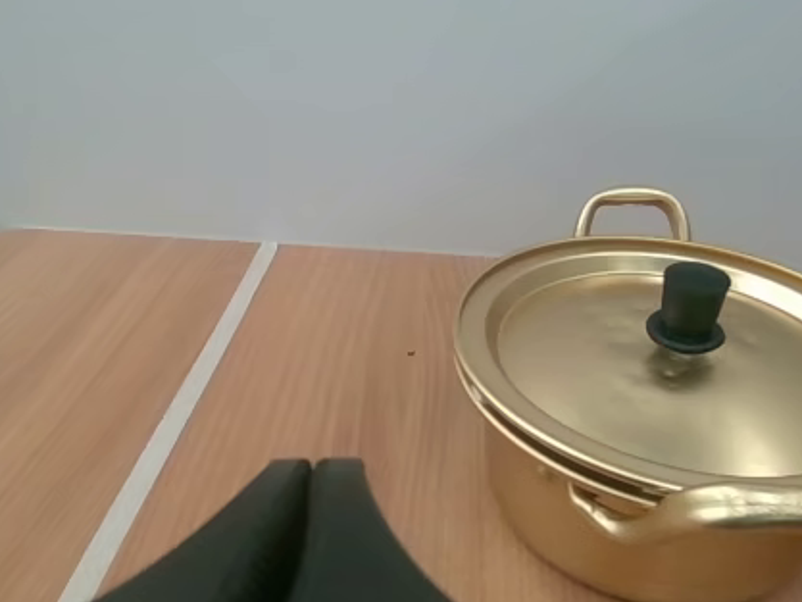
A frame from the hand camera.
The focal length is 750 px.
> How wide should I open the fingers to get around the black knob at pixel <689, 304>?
Roughly 20 millimetres
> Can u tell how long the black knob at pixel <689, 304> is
Roughly 34 millimetres
